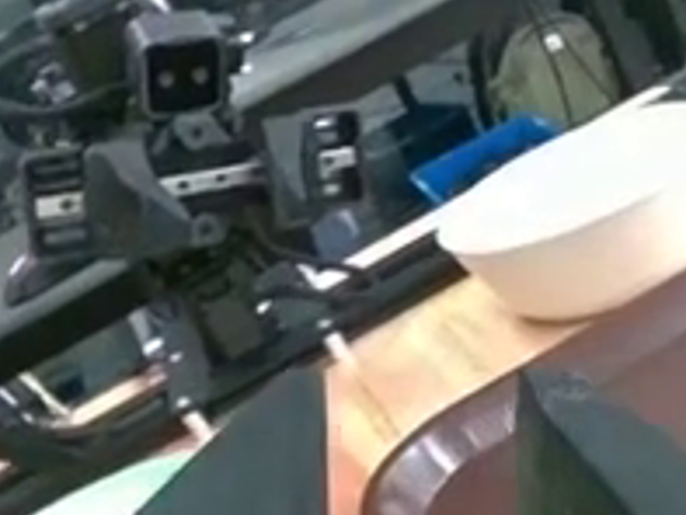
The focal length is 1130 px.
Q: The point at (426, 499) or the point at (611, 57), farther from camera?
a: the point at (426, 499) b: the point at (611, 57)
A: b
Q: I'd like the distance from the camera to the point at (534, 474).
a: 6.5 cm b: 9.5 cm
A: b
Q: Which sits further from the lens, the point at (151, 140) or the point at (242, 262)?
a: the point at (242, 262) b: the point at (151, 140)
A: a
